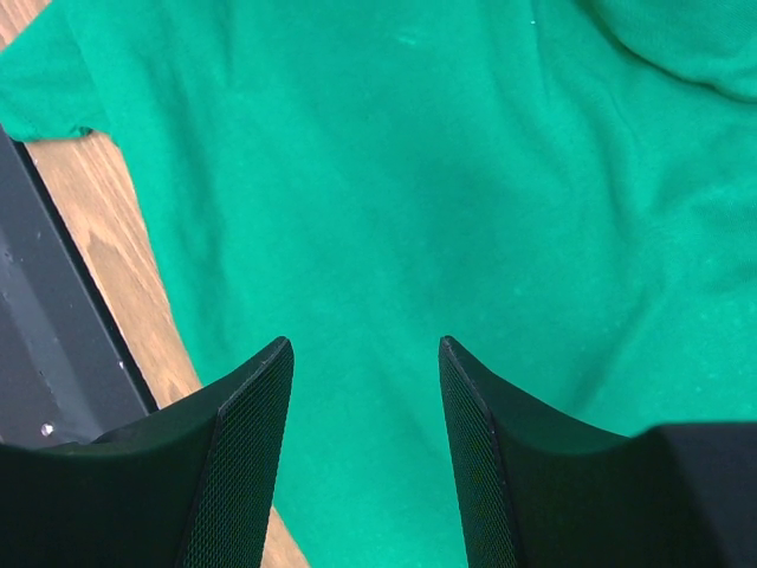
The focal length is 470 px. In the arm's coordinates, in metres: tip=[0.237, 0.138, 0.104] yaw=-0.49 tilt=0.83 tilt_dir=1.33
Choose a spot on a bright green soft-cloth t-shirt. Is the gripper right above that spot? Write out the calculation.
Bright green soft-cloth t-shirt: pixel (371, 178)
Going straight down, the gripper lands at: (416, 311)
Offset right in the image ≈ -0.021 m
Offset up in the image ≈ 0.068 m
Image right, in the arm's axes = (cos(yaw), sin(yaw)) = (cos(-0.49), sin(-0.49)) = (0.882, -0.471)
Image up, in the arm's axes = (-sin(yaw), cos(yaw)) = (0.471, 0.882)
Move = offset right · image right + offset up · image up = -0.021 · (0.882, -0.471) + 0.068 · (0.471, 0.882) = (0.014, 0.070) m
Goal = tip + move = (0.237, 0.138) + (0.014, 0.070) = (0.251, 0.208) m
Distance to move = √(0.014² + 0.070²) = 0.071 m
Lined up (within 0.02 m)? 0.071 ≥ 0.02, so no
